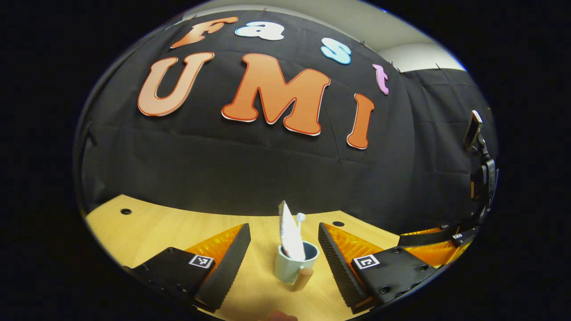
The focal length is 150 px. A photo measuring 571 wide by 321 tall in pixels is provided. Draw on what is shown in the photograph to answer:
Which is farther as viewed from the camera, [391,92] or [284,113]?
[391,92]

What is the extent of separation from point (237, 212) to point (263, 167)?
0.817 feet

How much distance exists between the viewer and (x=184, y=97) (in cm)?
37.0

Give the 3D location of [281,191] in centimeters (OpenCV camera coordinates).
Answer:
(-1.8, 13.7, 59.7)

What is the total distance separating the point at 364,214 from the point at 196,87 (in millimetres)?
1272

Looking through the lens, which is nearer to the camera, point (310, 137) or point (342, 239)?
point (342, 239)

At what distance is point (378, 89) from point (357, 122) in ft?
1.27

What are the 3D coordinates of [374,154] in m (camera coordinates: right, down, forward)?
(0.562, -0.063, 0.769)

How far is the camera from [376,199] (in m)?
0.88

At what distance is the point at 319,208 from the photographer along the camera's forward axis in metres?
0.70

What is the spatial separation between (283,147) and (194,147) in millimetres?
342

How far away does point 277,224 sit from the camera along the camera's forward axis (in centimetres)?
54.4

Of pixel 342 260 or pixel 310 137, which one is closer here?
pixel 342 260

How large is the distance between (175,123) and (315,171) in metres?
0.62

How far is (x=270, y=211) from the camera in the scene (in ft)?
1.98

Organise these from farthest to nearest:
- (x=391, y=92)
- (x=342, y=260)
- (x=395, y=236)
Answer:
(x=391, y=92) → (x=395, y=236) → (x=342, y=260)

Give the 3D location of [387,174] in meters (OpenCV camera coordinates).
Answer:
(0.751, 0.094, 0.854)

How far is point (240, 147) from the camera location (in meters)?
0.50

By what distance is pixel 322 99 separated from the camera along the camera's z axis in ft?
1.86

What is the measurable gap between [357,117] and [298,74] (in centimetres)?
39.3

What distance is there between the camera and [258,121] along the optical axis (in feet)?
1.64

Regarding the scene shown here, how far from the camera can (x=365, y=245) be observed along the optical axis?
0.273ft

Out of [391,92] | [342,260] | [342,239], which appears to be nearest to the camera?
[342,260]
